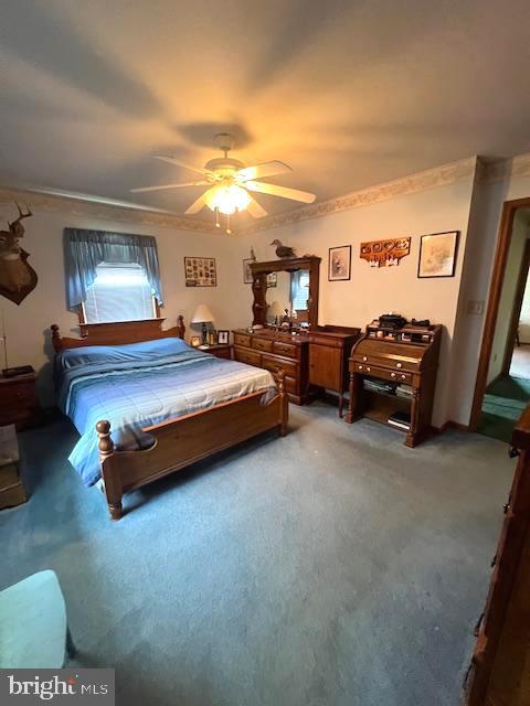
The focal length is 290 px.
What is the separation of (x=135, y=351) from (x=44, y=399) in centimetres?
116

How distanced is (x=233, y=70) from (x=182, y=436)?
220cm

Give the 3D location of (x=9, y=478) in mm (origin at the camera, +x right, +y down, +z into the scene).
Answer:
(-1847, 906, 2113)

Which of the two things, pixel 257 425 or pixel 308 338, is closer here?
pixel 257 425

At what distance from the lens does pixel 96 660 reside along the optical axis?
1.19 meters

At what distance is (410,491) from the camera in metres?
2.16

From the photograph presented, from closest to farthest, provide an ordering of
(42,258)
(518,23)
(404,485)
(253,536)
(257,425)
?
(518,23) < (253,536) < (404,485) < (257,425) < (42,258)

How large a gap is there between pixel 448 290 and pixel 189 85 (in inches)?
101

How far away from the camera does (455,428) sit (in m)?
3.06

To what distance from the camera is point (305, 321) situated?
4047mm

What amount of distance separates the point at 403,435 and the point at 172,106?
3229mm

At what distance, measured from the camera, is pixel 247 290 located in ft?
15.8

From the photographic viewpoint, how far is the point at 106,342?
148 inches

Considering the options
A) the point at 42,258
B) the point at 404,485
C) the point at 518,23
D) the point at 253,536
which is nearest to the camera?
the point at 518,23

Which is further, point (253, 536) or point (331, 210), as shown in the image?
point (331, 210)

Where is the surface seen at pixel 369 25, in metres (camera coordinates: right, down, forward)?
(0.42, -1.33, 1.19)

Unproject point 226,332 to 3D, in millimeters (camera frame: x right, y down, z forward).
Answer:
(-609, -326, 4672)

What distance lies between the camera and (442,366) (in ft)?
9.50

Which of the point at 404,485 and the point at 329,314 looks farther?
the point at 329,314

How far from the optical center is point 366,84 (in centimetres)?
152

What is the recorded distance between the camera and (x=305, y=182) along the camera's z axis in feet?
9.60

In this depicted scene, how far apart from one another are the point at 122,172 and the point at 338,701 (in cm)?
366

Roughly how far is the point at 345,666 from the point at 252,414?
1712mm
